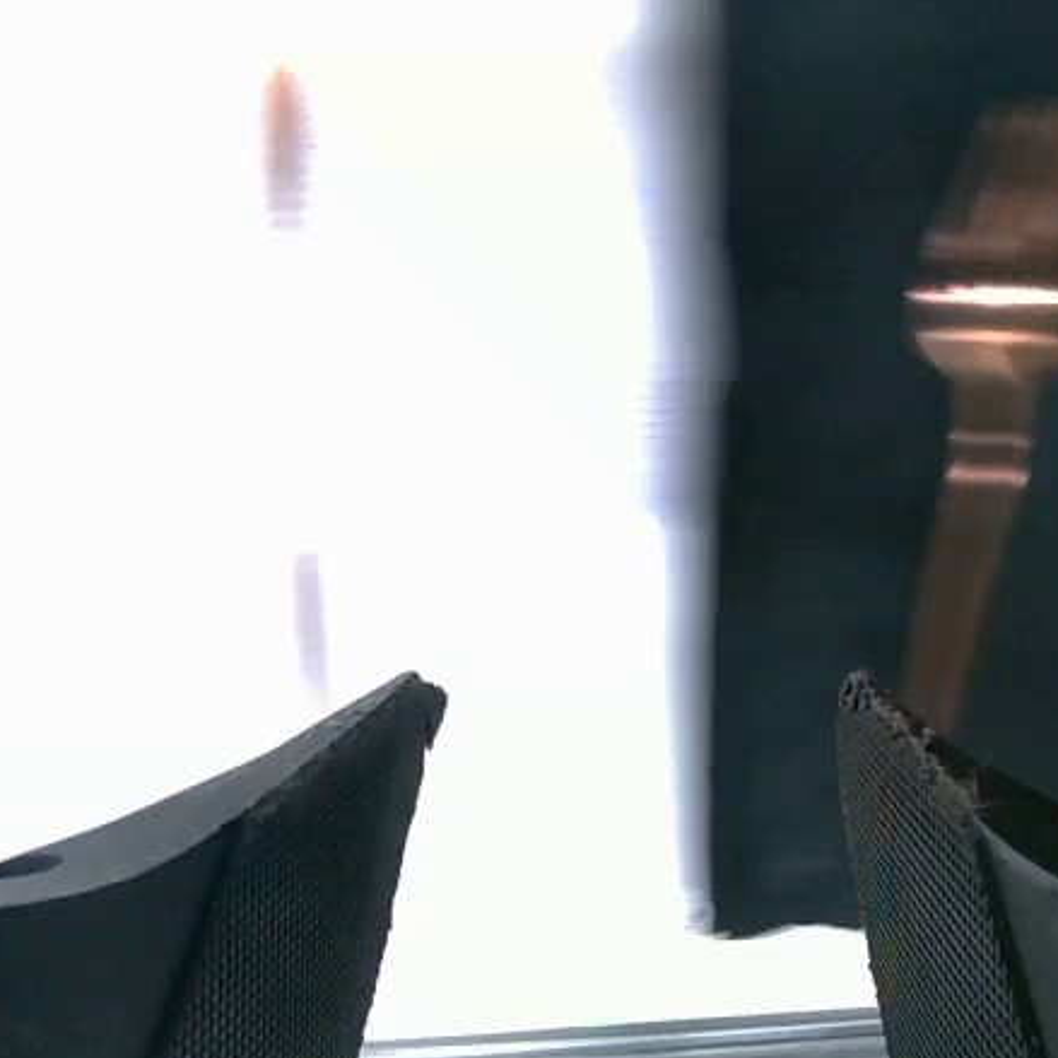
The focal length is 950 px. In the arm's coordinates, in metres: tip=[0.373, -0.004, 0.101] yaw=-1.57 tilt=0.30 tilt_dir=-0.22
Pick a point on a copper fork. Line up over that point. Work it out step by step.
Copper fork: pixel (1037, 213)
Going straight down, the gripper lands at: (616, 444)
Offset right in the image: about 0.087 m
Offset up in the image: about 0.053 m
Image right, in the arm's axes = (cos(yaw), sin(yaw)) = (cos(-1.57), sin(-1.57)) = (0.001, -1.000)
Image up, in the arm's axes = (-sin(yaw), cos(yaw)) = (1.000, 0.001)
Move = offset right * image right + offset up * image up = 0.087 * (0.001, -1.000) + 0.053 * (1.000, 0.001) = (0.053, -0.087) m
Target = tip + move = (0.373, -0.004) + (0.053, -0.087) = (0.426, -0.091) m
Distance to move = sqrt(0.053^2 + (-0.087)^2) = 0.102 m
Lined up already (within 0.02 m)? 0.102 >= 0.02, so no
